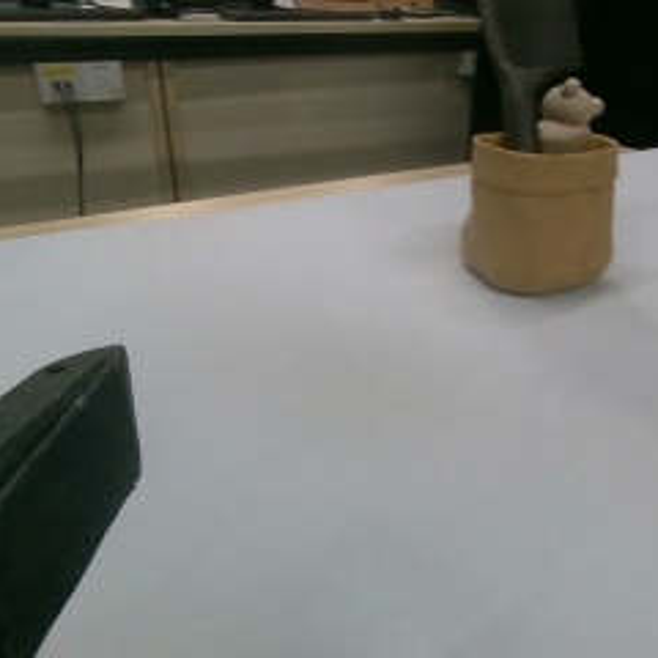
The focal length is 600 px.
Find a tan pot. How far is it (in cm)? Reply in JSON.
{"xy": [535, 231], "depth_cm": 30.7}
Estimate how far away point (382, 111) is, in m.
1.674
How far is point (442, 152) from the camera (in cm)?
184.1
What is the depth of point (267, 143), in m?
1.545
